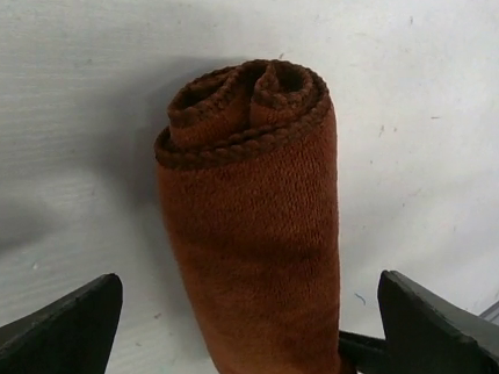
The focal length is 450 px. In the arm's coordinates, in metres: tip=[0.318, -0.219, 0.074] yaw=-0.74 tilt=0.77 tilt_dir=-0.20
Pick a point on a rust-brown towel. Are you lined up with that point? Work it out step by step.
Rust-brown towel: pixel (246, 149)
Where the gripper would land if lowered straight down: (234, 265)
Offset right in the image ≈ 0.004 m
Offset up in the image ≈ 0.042 m
Image right, in the arm's axes = (cos(yaw), sin(yaw)) = (cos(-0.74), sin(-0.74)) = (0.738, -0.674)
Image up, in the arm's axes = (-sin(yaw), cos(yaw)) = (0.674, 0.738)
Move = offset right * image right + offset up * image up = 0.004 * (0.738, -0.674) + 0.042 * (0.674, 0.738) = (0.031, 0.028) m
New position = tip + move = (0.318, -0.219) + (0.031, 0.028) = (0.349, -0.191) m
Length of the move = sqrt(0.031^2 + 0.028^2) = 0.042 m
Lined up (within 0.02 m)? 0.042 >= 0.02, so no
